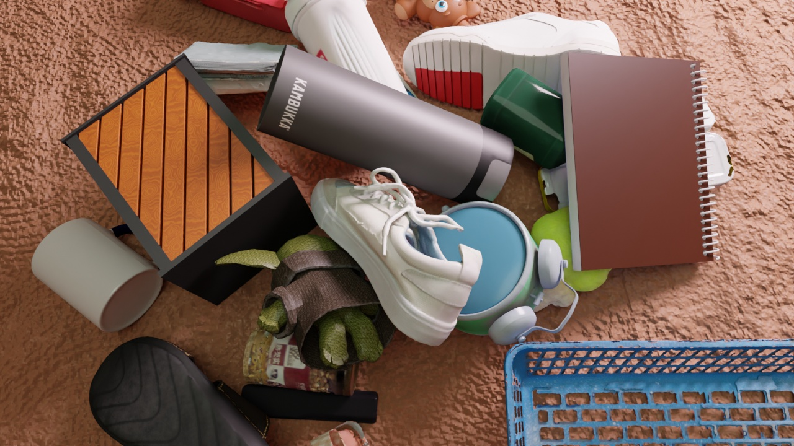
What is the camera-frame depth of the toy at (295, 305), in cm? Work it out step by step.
Edges: (290, 239), (374, 361)
Actual span parallel to the image plane ≈ 13.9 cm
Apparent span = √((374 - 290)² + (361 - 239)²) = 148 px
Focal length ≈ 570 px
Depth = focal length × actual span / apparent span = 570 × 13.9 / 148 = 53.5 cm
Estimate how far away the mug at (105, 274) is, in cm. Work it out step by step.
Edges: (49, 233), (145, 312)
Actual span parallel to the image plane ≈ 13.1 cm
Apparent span = √((145 - 49)² + (312 - 233)²) = 124 px
Depth = focal length × actual span / apparent span = 570 × 13.1 / 124 = 60.2 cm
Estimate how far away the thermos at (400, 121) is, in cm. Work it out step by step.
Edges: (269, 85), (508, 176)
Actual span parallel to the image plane ≈ 24.9 cm
Apparent span = √((508 - 269)² + (176 - 85)²) = 256 px
Depth = focal length × actual span / apparent span = 570 × 24.9 / 256 = 55.4 cm
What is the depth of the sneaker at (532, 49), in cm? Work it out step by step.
Edges: (407, 77), (617, 40)
Actual span parallel to the image plane ≈ 24.5 cm
Apparent span = √((617 - 407)² + (77 - 40)²) = 213 px
Depth = focal length × actual span / apparent span = 570 × 24.5 / 213 = 65.6 cm
